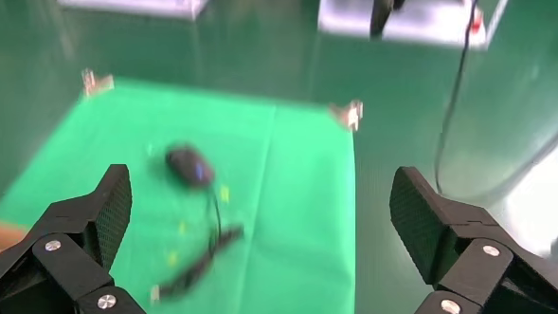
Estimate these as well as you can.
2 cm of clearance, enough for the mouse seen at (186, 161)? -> Nope.
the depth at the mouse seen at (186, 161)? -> Approximately 67.9 cm.
